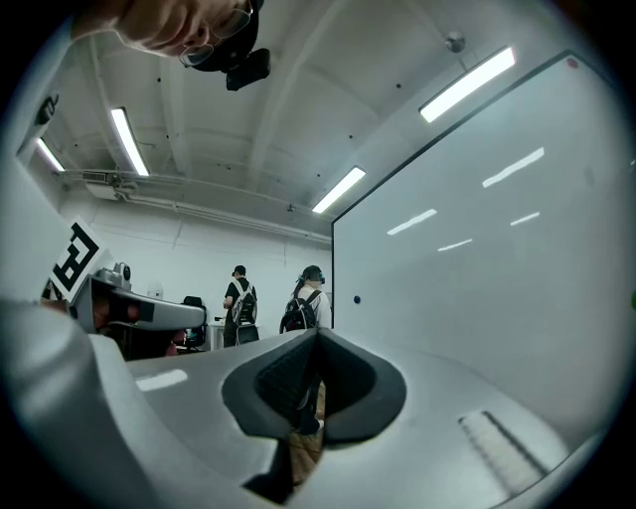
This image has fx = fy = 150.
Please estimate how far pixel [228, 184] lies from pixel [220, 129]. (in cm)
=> approximately 144.2 cm
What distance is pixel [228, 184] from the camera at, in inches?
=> approximately 122.3 in
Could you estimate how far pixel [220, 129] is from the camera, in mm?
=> approximately 1830 mm
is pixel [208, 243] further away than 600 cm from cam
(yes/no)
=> no
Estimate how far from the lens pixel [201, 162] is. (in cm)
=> approximately 239.6 cm
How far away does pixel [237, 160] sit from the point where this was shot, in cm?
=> approximately 251.7 cm
